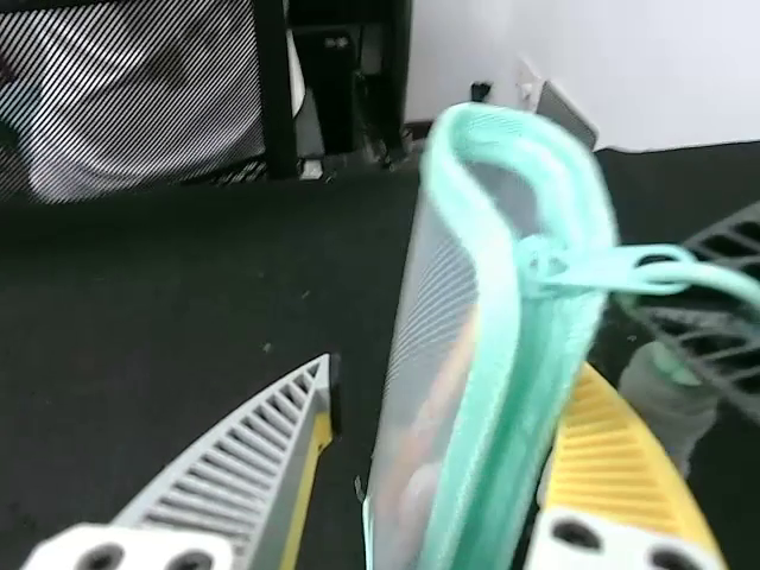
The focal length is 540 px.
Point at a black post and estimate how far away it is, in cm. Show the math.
Location: (278, 124)
Edges: (260, 90), (290, 87)
Span in the image = sqrt((290 - 260)^2 + (90 - 87)^2) = 30 px
Real span ≈ 3.2 cm
Distance from the camera = focal length * real span / span in the image = 540 * 3.2 / 30 = 57.6 cm
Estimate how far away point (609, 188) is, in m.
0.476
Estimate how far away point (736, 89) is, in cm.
85.1
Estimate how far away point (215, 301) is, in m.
0.382
